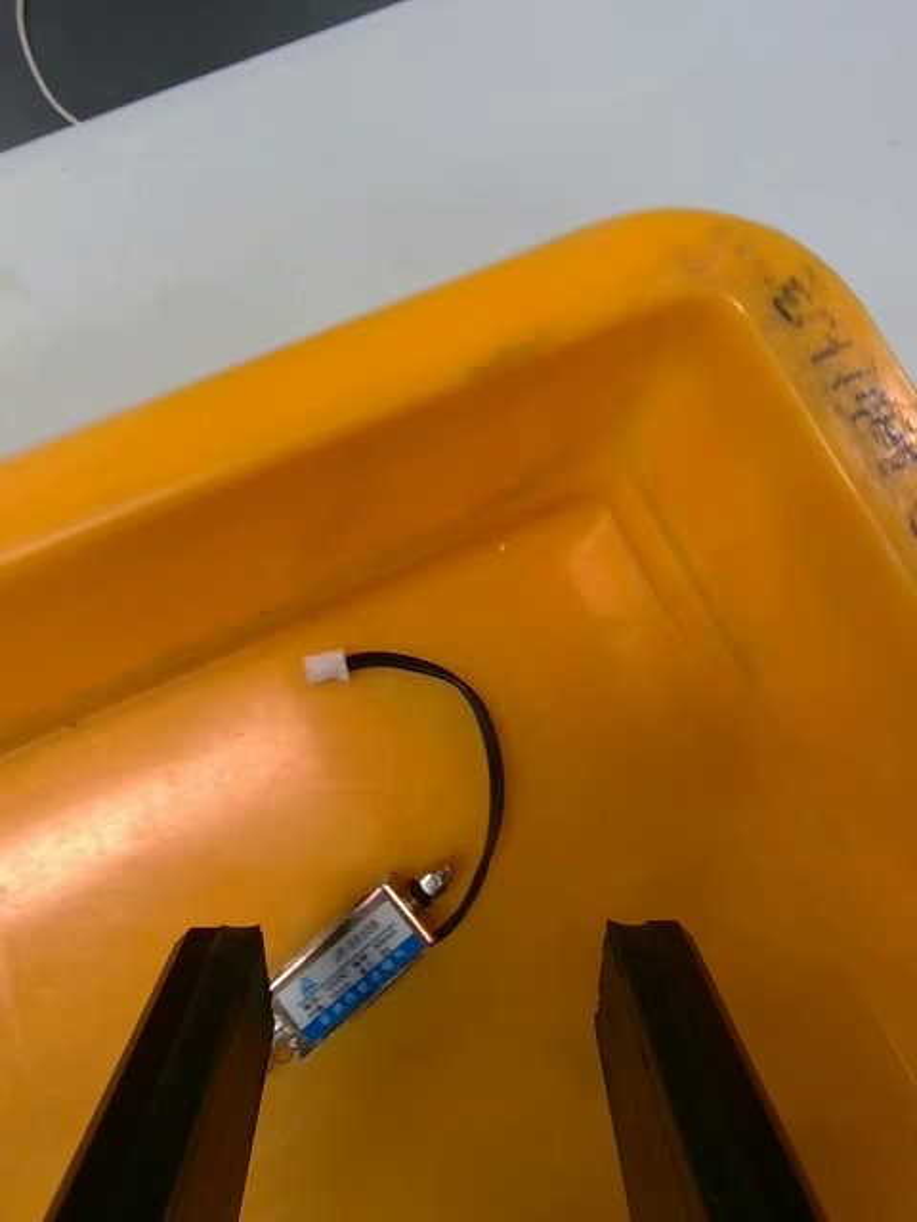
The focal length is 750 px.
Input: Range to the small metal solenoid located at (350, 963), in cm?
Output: Somewhere near 13.2 cm.
